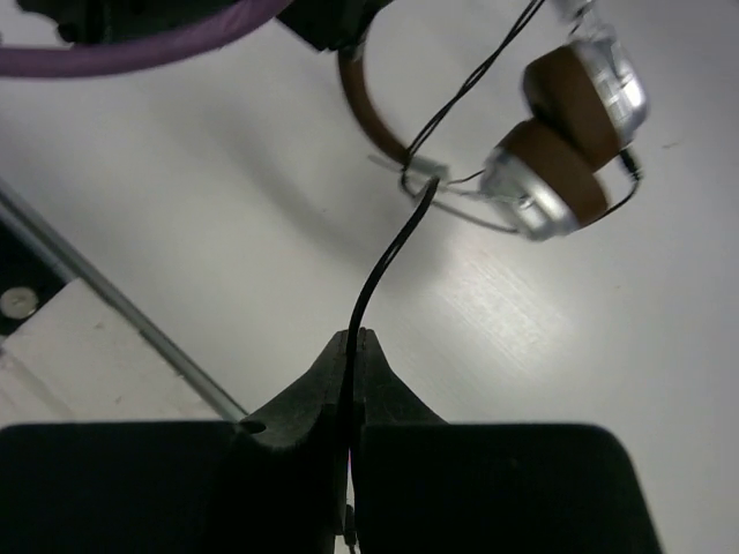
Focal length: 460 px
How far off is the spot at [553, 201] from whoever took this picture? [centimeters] 24.7 cm
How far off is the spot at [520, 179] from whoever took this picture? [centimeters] 25.0 cm
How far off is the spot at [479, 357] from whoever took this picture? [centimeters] 45.1 cm
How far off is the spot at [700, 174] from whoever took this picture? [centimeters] 49.5 cm
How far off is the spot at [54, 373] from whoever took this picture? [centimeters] 40.6 cm
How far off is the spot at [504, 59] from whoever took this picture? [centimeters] 48.2 cm
